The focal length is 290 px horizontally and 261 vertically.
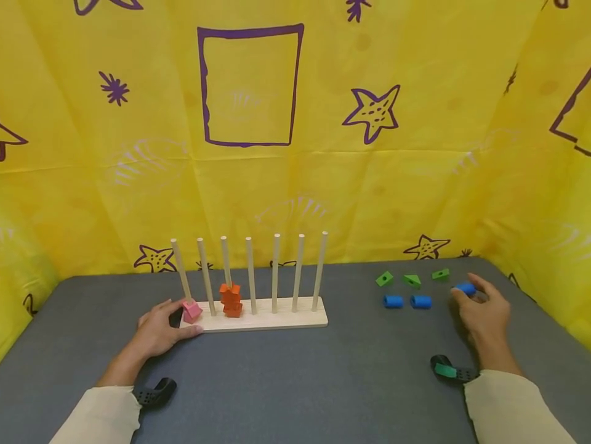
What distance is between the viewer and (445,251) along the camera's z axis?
2.429ft

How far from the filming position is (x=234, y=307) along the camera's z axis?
52.1 centimetres

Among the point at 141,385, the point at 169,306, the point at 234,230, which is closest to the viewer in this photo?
the point at 141,385

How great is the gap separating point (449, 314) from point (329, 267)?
258mm

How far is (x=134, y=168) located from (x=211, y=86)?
21.1cm

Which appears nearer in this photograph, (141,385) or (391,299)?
(141,385)

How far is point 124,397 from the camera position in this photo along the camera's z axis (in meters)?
0.361

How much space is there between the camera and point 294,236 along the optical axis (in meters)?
0.632

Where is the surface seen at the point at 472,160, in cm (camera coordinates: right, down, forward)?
(32.5, -12.7, 57.0)

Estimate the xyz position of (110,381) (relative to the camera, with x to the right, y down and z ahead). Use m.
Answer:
(-0.258, 0.248, 0.376)

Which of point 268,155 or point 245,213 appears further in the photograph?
point 245,213

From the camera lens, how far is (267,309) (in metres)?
0.559

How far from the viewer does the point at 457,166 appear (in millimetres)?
570

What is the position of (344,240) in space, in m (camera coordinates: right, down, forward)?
(0.111, 0.048, 0.680)

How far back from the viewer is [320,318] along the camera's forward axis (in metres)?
0.555

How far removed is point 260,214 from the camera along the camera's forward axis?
0.570 m

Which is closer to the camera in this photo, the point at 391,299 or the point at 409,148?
the point at 409,148

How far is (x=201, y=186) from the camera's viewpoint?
1.703 ft

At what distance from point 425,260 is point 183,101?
65.9cm

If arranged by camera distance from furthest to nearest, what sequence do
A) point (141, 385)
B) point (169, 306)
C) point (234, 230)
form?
point (234, 230)
point (169, 306)
point (141, 385)

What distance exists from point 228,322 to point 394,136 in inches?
19.09

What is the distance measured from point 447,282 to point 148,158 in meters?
0.679

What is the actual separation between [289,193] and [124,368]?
40.8 cm
